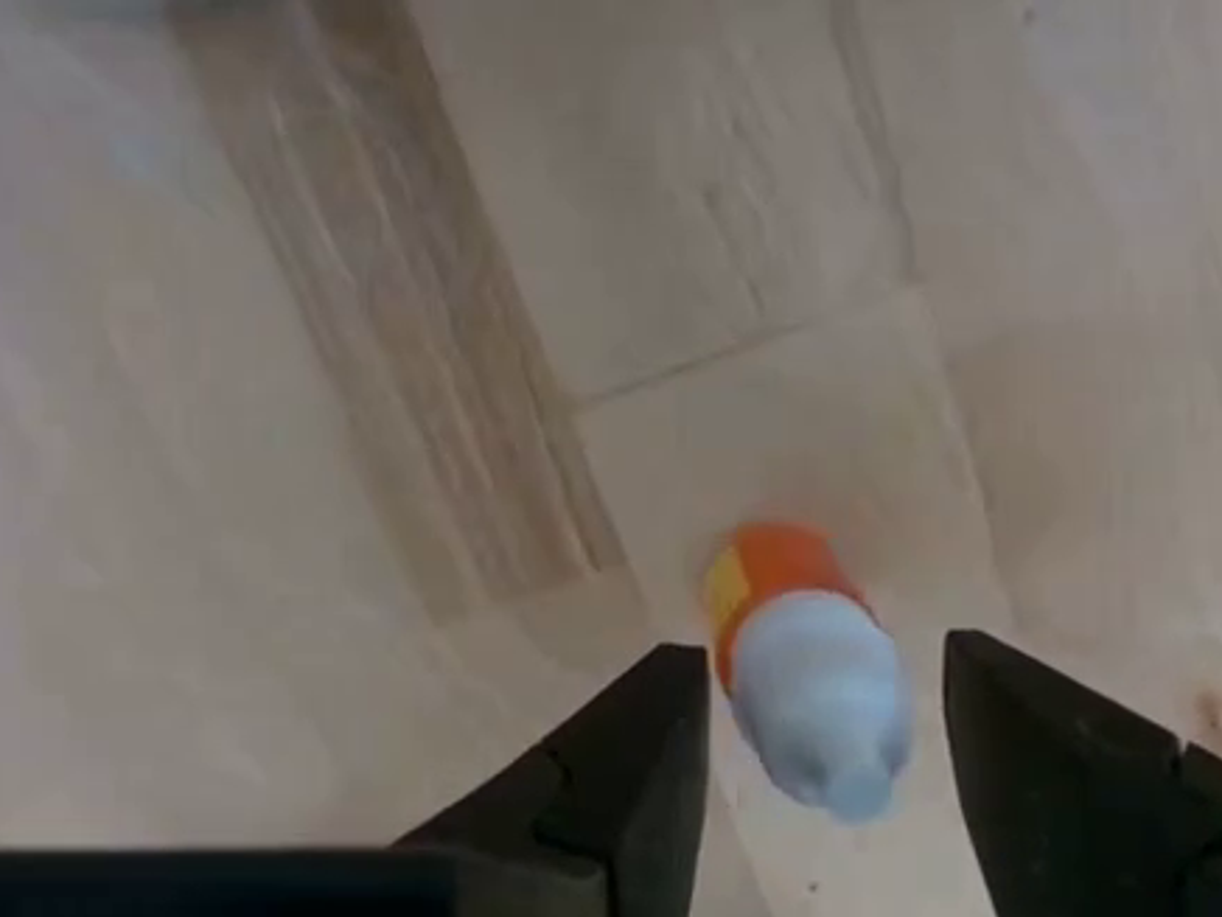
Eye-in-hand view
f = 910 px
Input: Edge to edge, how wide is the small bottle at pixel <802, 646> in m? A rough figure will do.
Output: around 0.02 m
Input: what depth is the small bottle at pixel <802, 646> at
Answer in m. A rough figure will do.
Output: around 0.10 m
